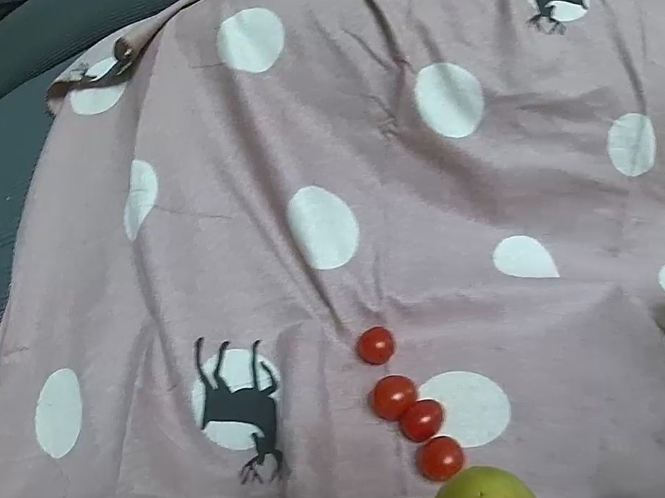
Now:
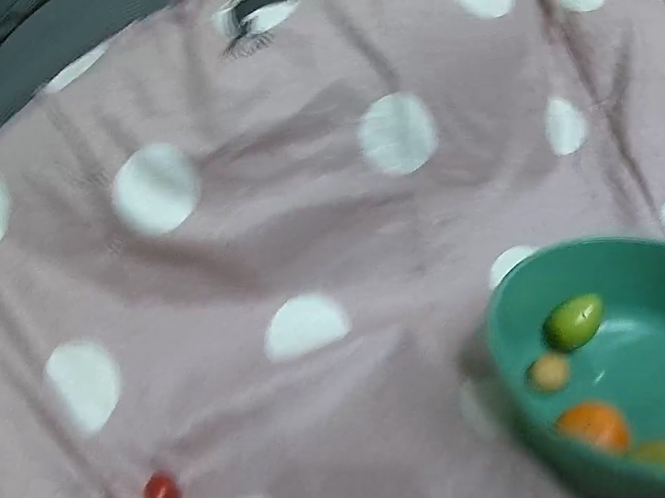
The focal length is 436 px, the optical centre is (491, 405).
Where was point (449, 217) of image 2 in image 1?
[643, 220]
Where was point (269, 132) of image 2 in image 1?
[551, 101]
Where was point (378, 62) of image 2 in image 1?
[635, 85]
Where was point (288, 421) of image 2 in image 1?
[511, 324]
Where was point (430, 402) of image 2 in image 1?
[638, 342]
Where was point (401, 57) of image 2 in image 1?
[651, 88]
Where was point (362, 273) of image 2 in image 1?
[575, 237]
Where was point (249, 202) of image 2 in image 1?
[519, 146]
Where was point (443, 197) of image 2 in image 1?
[644, 203]
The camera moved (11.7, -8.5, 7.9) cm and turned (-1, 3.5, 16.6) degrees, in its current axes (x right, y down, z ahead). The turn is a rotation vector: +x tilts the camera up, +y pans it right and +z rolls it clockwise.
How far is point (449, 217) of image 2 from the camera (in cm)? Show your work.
Match in image 1: (643, 220)
Lens distortion: too large to triangulate
Estimated depth ≈ 37.2 cm
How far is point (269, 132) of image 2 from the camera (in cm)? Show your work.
Match in image 1: (551, 101)
Lens distortion: too large to triangulate
Estimated depth ≈ 24.5 cm
